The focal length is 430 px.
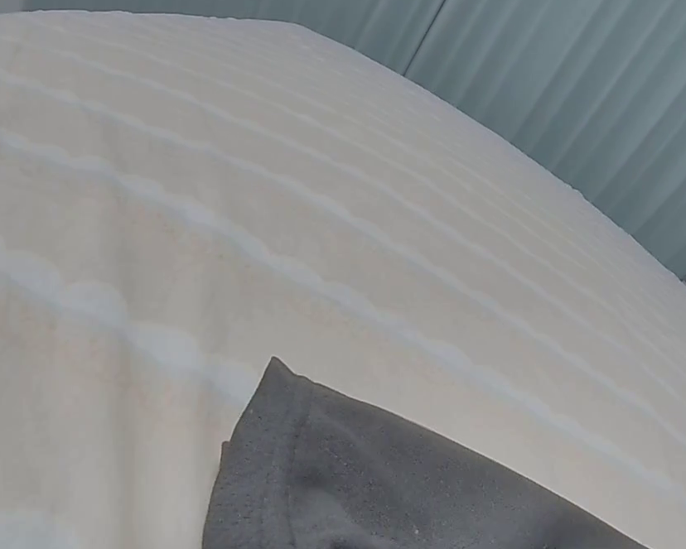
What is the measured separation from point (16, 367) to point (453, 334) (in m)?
0.194

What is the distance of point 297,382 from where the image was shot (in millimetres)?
143

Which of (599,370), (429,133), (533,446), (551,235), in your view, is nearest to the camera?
(533,446)

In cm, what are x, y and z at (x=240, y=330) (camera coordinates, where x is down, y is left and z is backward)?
(2.0, 3.8, -15.7)

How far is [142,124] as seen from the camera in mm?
260

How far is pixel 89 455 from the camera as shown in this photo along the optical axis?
0.095m

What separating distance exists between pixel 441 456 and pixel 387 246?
0.497 ft

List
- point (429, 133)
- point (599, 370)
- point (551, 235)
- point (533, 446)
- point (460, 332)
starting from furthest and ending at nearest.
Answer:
point (429, 133)
point (551, 235)
point (599, 370)
point (460, 332)
point (533, 446)

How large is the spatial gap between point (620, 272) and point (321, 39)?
3.044 ft

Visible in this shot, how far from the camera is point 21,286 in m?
0.127

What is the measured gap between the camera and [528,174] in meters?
0.859

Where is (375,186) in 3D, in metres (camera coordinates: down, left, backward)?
(-0.068, -0.025, -0.339)

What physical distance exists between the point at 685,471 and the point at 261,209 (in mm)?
347

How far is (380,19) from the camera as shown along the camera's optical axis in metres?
1.405

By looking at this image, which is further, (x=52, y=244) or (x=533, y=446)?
(x=533, y=446)

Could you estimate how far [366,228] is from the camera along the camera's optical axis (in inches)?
10.66

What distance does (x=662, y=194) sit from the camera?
1396 mm

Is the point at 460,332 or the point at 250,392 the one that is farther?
the point at 460,332

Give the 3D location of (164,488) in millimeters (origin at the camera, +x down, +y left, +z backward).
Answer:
(54, 48, -98)

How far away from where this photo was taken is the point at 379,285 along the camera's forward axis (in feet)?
0.745

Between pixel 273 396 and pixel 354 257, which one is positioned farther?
pixel 354 257

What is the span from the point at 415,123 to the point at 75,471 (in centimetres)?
64.7

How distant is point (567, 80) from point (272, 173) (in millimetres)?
1449
